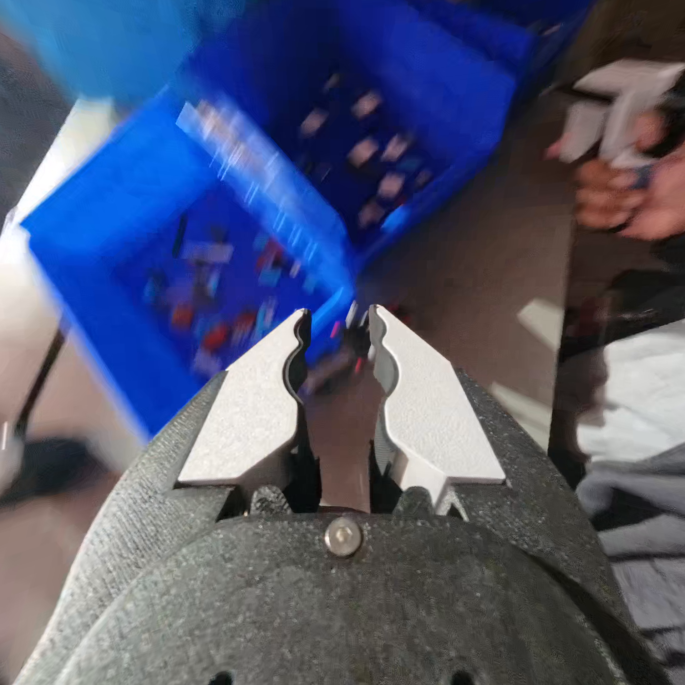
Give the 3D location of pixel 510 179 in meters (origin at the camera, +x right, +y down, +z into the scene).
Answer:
(0.208, -0.203, 0.357)

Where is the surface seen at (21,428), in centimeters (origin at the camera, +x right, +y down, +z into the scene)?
(-39.4, 10.6, 35.3)

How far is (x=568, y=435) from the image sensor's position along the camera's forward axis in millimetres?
317

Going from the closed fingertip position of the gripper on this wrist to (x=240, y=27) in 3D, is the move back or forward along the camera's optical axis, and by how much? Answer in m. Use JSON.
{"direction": "forward", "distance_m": 0.168}

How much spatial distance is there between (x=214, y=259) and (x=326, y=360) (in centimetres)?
20.2

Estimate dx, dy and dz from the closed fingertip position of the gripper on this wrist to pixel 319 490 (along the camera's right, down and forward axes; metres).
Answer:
(-0.024, 0.169, 0.146)

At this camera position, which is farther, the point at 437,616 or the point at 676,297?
the point at 676,297

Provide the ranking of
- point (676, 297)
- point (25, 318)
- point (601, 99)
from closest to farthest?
point (601, 99) → point (676, 297) → point (25, 318)

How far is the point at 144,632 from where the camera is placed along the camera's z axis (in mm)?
40

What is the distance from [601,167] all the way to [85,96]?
0.692m

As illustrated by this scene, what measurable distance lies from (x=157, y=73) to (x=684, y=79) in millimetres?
554

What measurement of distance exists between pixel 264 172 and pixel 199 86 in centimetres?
14.5

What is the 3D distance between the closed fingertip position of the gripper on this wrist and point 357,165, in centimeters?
31.2

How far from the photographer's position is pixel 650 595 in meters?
0.233

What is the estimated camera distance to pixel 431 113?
339mm

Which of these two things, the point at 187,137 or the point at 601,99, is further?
the point at 187,137

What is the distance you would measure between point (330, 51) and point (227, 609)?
22.15 inches

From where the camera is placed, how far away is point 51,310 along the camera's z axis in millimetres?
386

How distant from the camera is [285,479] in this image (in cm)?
7.3

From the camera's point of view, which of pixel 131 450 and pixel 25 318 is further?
pixel 25 318

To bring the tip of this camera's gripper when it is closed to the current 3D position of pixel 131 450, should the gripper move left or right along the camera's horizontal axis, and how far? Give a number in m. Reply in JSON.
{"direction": "left", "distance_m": 0.243}

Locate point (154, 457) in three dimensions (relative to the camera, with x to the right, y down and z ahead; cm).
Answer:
(-4.4, 2.7, 6.8)

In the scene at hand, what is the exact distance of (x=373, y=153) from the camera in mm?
378

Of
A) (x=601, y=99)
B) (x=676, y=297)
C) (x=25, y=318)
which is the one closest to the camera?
(x=601, y=99)

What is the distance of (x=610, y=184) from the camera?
0.962ft

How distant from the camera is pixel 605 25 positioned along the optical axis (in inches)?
53.90

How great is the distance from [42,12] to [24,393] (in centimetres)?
45.2
